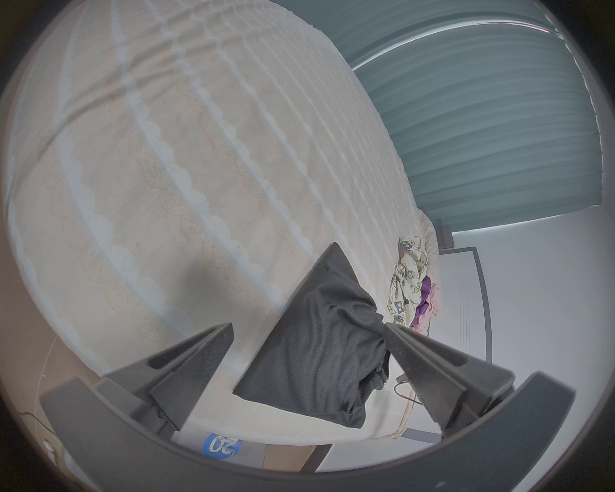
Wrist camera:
**Guess how far the spot at (295, 380) is from the lens. Answer in metres.**
Approximately 0.155 meters

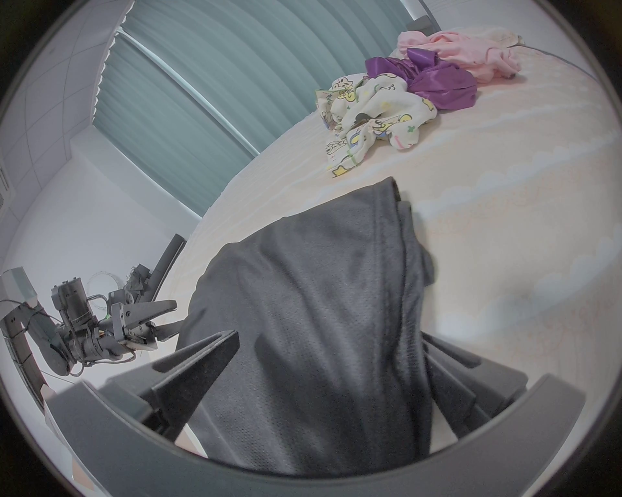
**Guess how far the spot at (457, 187) is from the lens. Answer in metres.**
Approximately 0.089 meters

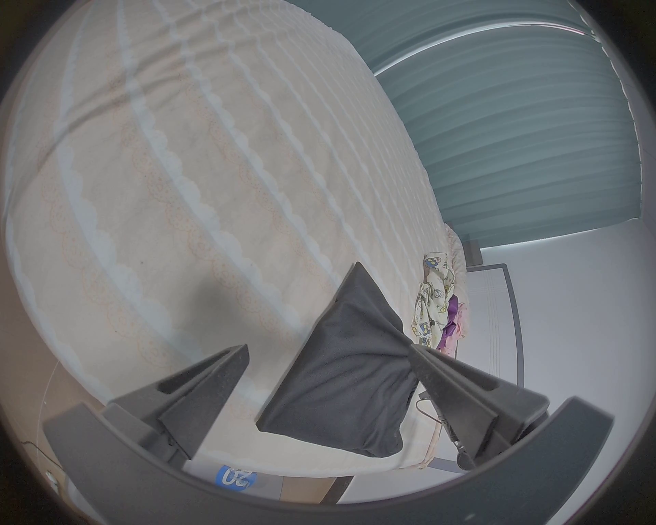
**Guess how far the spot at (214, 140) is from the lens. Answer in metres.**
Approximately 0.128 meters

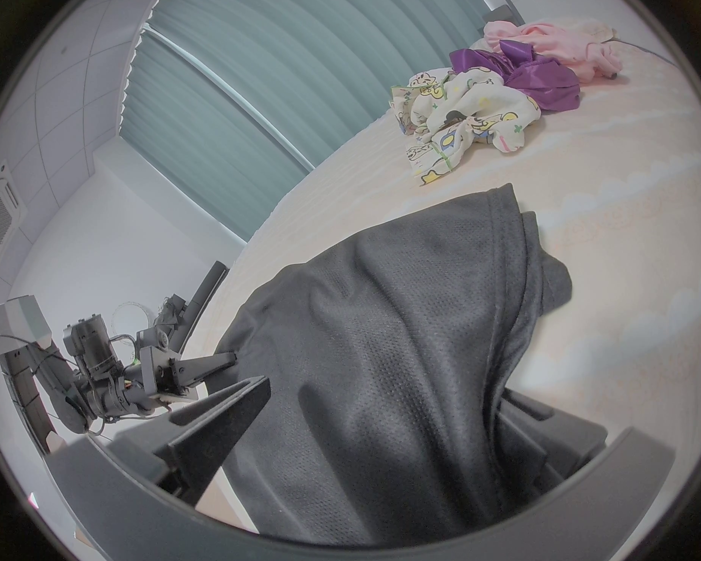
**Guess how far the spot at (318, 191) is from the lens. Answer in metres.**
Approximately 0.549 meters

